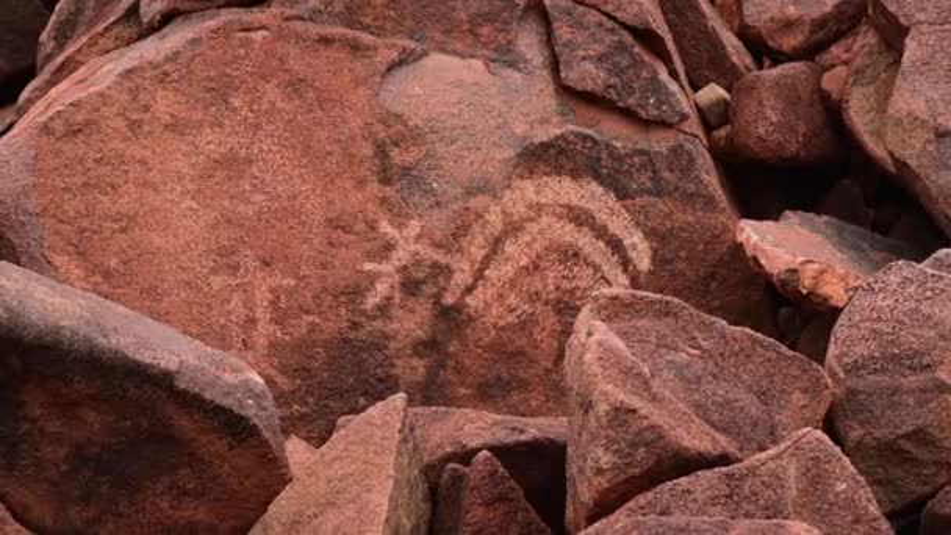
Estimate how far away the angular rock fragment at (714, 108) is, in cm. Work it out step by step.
Opposite edges: (703, 86), (725, 124)
Actual size: about 11.9 cm
Apparent size = sqrt((725 - 703)^2 + (124 - 86)^2) = 44 px
Focal length: about 2290 px
Distance from the camera = focal length * actual size / apparent size = 2290 * 11.9 / 44 = 619.3 cm
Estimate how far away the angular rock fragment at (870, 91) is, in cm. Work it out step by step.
Opposite edges: (872, 28), (869, 155)
Actual size: about 32.6 cm
Apparent size = sqrt((872 - 869)^2 + (155 - 28)^2) = 127 px
Distance from the camera = focal length * actual size / apparent size = 2290 * 32.6 / 127 = 587.8 cm
